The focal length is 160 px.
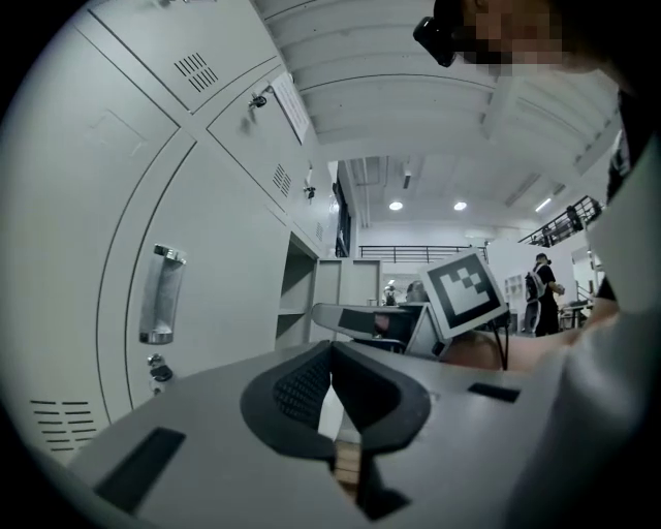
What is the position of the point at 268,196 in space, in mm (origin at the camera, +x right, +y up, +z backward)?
(-132, 149, -310)

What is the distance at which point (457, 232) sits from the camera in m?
5.363

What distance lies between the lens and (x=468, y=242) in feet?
16.760

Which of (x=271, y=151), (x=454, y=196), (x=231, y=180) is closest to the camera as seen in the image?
(x=231, y=180)

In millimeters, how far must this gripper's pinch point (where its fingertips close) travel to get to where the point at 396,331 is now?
64

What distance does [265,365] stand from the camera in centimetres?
7.0

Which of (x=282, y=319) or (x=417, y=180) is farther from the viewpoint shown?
(x=417, y=180)

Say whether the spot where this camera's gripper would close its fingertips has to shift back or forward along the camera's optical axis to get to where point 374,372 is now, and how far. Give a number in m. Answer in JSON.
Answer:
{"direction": "back", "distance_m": 0.043}

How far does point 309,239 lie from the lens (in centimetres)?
53.2

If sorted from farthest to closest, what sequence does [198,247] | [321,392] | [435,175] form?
[435,175], [198,247], [321,392]

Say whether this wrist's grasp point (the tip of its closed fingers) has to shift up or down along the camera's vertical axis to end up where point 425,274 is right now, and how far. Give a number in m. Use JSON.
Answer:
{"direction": "up", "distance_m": 0.046}

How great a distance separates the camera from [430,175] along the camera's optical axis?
4.059 metres

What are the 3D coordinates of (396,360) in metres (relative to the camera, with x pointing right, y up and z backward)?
(0.038, -0.053, -0.076)

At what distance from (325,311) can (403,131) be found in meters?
1.723

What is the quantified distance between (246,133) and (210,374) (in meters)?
0.359

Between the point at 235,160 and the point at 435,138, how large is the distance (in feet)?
5.516

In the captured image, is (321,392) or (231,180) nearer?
(321,392)

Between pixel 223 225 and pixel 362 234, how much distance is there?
6.945 meters

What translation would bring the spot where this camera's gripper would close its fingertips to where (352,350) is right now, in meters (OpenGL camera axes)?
(0.007, -0.001, 0.017)

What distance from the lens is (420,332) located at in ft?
0.362

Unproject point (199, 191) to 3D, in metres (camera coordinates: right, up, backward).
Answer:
(-0.174, 0.100, -0.164)

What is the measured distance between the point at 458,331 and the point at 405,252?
6.652 m

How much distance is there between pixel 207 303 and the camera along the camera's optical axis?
182 mm

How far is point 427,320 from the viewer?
0.111 m

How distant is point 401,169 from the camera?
4.160 meters

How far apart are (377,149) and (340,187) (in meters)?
3.669
